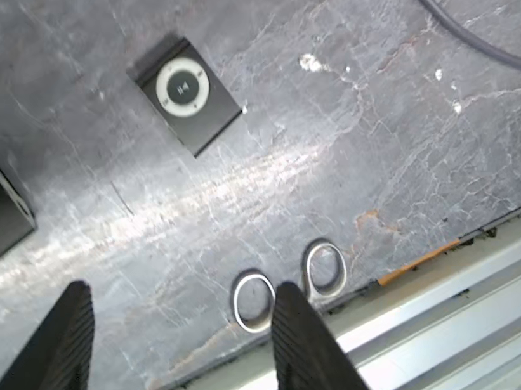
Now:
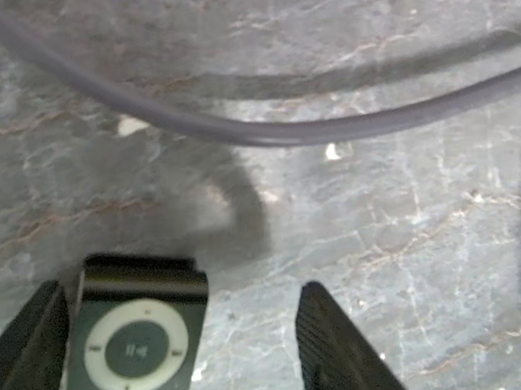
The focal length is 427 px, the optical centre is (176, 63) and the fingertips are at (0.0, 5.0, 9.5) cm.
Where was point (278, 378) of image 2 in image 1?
[292, 99]
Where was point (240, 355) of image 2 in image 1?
[264, 90]
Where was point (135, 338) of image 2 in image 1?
[180, 82]
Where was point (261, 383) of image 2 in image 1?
[283, 105]
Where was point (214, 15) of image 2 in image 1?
out of view
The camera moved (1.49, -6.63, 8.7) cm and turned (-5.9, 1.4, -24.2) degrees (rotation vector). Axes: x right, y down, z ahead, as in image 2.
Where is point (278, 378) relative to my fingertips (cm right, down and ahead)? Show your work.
Same point in image 1: (292, 99)
Lens distortion: small
Without the rotation = (292, 99) rotated by (5.9, -1.4, 24.2) degrees = (265, 98)
Shift in y = 98 - 378 = -280 px
Pixels from centre = 98 - 63 = 35 px
Depth = (focal length * move down - pixels from centre * move ahead) / shift = (427 * (-6.63) - 35 * 8.7) / (-280) = (-2831.01 - 304.5) / (-280) = -3135.51 / (-280) = 11.2 cm
Right of the camera ~ 2.7 cm
Down from the camera ~ 7.8 cm
From the fingertips = (right, down, depth) - fingertips = (2.7, 7.8, 11.2) - (0.0, 5.0, 9.5) = (2.7, 2.8, 1.7) cm
If I closed now, would that point be between the fingertips? no
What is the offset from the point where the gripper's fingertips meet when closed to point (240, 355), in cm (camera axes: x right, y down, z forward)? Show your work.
Same point in image 1: (264, 90)
Lens distortion: small
Without the rotation = (264, 90) rotated by (5.9, -1.4, 24.2) degrees = (244, 78)
Shift in y = 78 - 355 = -277 px
Pixels from centre = 78 - 63 = 15 px
Depth = (focal length * move down - pixels from centre * move ahead) / shift = (427 * (-6.63) - 15 * 8.7) / (-277) = (-2831.01 - 130.5) / (-277) = -2961.51 / (-277) = 10.7 cm
Right of the camera ~ 1.6 cm
Down from the camera ~ 6.9 cm
From the fingertips = (right, down, depth) - fingertips = (1.6, 6.9, 10.7) - (0.0, 5.0, 9.5) = (1.6, 1.9, 1.2) cm
If I closed now, would that point be between the fingertips? no
